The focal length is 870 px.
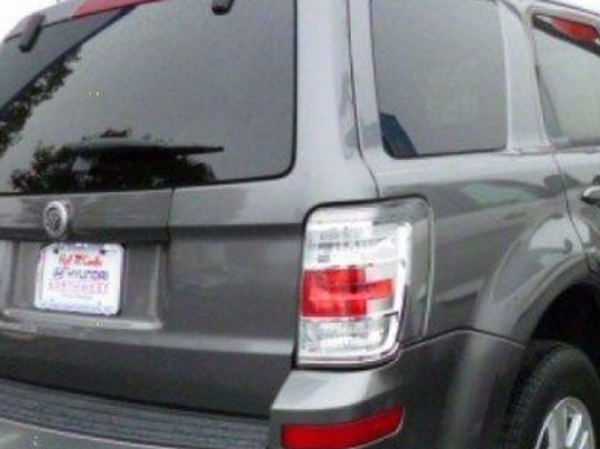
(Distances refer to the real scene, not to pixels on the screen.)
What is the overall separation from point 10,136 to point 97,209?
578mm

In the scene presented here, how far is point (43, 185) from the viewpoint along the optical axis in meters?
2.42

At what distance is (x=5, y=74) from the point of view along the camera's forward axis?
282 centimetres

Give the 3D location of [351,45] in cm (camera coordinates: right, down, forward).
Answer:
(12, -43, 208)

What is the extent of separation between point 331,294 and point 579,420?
110 cm

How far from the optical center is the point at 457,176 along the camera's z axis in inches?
85.3

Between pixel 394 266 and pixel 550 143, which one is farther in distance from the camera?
pixel 550 143

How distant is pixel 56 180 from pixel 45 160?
0.10 m

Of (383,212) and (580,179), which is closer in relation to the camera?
(383,212)

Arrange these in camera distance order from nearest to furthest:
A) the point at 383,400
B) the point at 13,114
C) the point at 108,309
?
1. the point at 383,400
2. the point at 108,309
3. the point at 13,114

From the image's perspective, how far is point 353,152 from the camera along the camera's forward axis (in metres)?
1.97

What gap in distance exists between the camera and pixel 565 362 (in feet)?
7.94

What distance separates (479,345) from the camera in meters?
2.11

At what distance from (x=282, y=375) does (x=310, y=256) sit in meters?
0.28

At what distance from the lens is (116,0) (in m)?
2.55

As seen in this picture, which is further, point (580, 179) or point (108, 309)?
point (580, 179)

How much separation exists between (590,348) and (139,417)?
1508mm

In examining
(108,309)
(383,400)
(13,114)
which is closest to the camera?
(383,400)

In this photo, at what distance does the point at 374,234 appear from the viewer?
1.91 meters

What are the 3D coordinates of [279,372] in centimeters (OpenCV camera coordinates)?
(-4, 33, 196)

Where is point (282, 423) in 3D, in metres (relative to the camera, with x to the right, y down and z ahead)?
(-0.04, 0.43, 1.89)

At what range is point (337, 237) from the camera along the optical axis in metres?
1.91

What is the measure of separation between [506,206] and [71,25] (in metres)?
1.39
